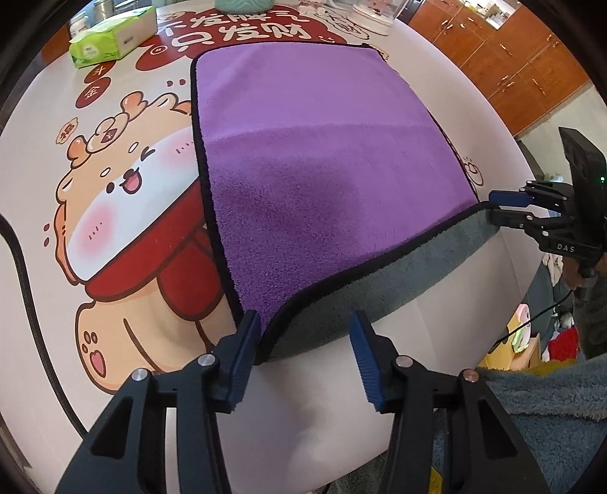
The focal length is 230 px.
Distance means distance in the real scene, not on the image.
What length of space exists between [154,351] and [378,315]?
0.149 metres

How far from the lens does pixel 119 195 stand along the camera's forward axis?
13.4 centimetres

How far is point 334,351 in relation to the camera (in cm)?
14.7

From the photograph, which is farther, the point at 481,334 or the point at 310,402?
the point at 481,334

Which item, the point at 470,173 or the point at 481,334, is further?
the point at 470,173

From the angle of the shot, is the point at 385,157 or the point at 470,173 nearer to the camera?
the point at 385,157

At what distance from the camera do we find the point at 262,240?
0.489ft

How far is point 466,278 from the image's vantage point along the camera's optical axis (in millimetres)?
193

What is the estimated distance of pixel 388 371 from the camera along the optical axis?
2.80 inches

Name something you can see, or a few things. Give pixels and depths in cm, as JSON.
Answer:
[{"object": "purple towel", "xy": [326, 182], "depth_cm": 17.0}]

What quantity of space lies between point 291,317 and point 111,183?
173 millimetres

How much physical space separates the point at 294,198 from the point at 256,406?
0.144 metres

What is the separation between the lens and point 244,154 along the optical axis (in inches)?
6.28

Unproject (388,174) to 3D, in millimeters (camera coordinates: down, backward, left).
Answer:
(-74, -189, -77)

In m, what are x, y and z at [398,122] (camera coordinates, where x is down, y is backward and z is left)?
(-0.153, -0.215, -0.109)

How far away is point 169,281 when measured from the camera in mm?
132

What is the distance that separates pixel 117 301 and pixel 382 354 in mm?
161

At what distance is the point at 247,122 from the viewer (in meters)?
0.166
